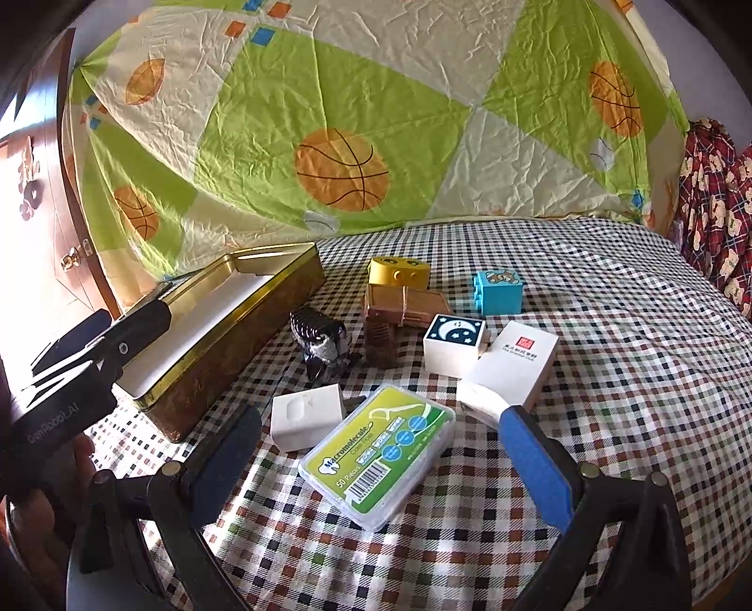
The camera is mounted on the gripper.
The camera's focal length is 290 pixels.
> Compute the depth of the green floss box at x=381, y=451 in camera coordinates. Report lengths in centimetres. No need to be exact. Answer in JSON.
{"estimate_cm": 13}
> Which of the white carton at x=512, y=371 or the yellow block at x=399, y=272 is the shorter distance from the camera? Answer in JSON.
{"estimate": "white carton"}
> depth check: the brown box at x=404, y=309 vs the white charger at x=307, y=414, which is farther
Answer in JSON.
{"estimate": "brown box"}
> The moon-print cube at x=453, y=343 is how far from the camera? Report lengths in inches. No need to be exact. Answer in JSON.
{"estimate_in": 7}
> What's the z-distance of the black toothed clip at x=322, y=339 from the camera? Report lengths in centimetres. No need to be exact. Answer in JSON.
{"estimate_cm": 19}
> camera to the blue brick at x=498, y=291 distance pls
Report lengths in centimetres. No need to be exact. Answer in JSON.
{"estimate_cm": 24}
